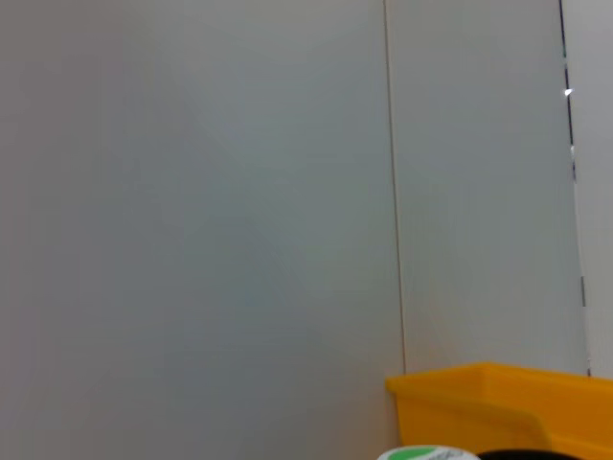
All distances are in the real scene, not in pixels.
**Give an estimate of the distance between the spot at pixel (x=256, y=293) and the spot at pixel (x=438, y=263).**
254 millimetres.

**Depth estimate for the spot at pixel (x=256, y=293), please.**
492 millimetres.

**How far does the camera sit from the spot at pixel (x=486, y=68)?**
749 millimetres.

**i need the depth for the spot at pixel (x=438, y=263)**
657 millimetres.

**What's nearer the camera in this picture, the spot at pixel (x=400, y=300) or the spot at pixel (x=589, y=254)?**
The spot at pixel (x=400, y=300).

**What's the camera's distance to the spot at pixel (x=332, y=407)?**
540 millimetres.

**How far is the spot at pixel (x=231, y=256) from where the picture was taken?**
478 millimetres.

